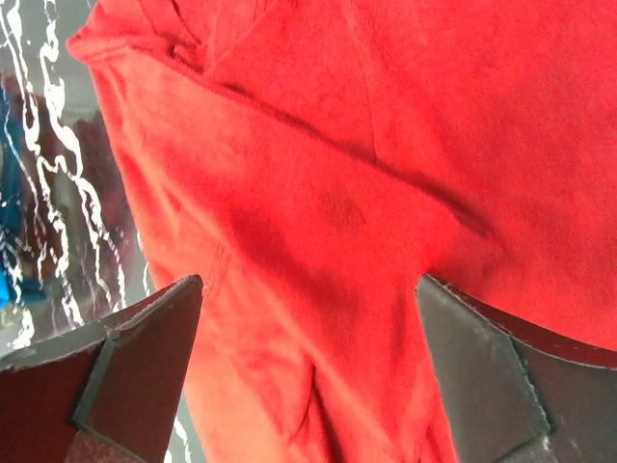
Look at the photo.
Question: How far ahead along the tool axis is the red cloth at (318, 153) from the TCP? A rough figure will do. Use a full sentence.
Answer: Looking down the gripper's axis, the fingertips are behind the red cloth at (318, 153) by 48 mm.

Question: Quick one: lateral offset from the jaws to the red cloth at (318, 153)? A rough figure will do. Use a full sentence.
Answer: To line the gripper up with the red cloth at (318, 153), it needs to move 5 mm to the right.

